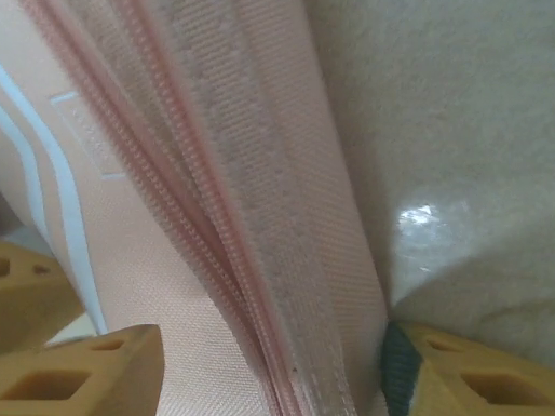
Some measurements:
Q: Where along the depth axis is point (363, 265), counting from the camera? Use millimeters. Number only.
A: 84
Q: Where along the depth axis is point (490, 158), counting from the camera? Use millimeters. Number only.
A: 65
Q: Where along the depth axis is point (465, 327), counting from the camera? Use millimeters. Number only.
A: 83
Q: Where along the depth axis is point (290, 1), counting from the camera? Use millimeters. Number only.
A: 65
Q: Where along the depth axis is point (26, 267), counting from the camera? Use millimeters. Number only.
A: 134
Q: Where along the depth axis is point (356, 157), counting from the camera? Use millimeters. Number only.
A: 76
